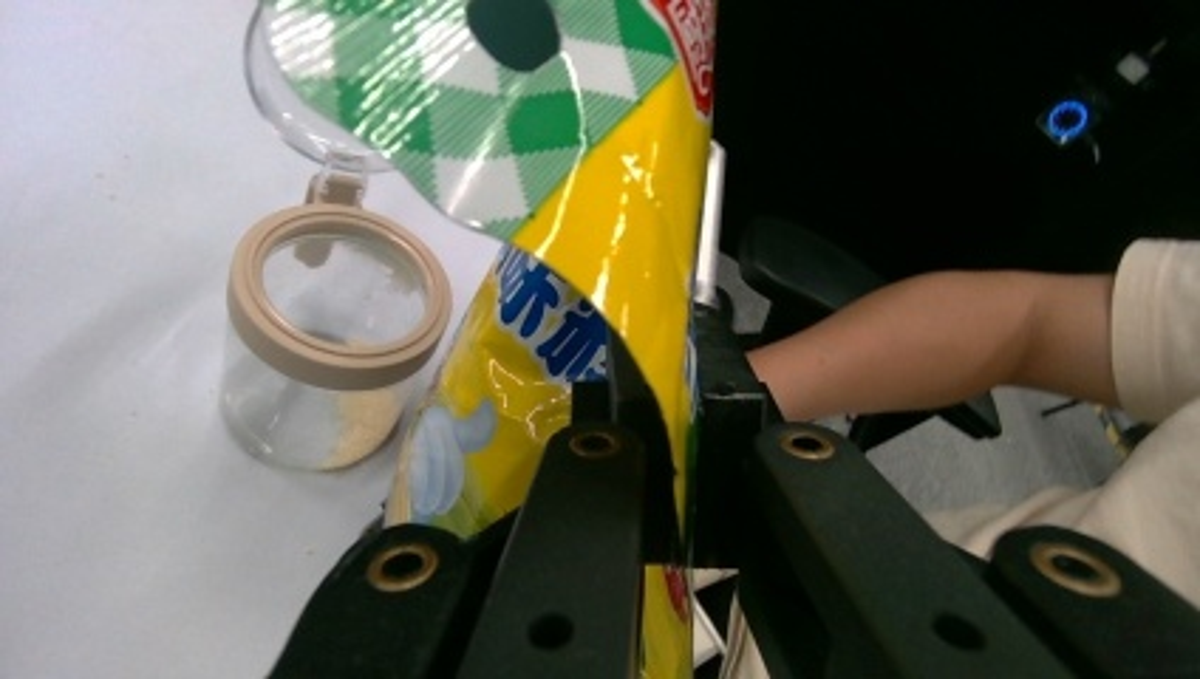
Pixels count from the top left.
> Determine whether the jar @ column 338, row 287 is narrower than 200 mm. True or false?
True.
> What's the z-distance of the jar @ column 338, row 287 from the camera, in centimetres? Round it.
Roughly 25 cm.
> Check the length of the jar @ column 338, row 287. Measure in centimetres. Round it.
Roughly 12 cm.
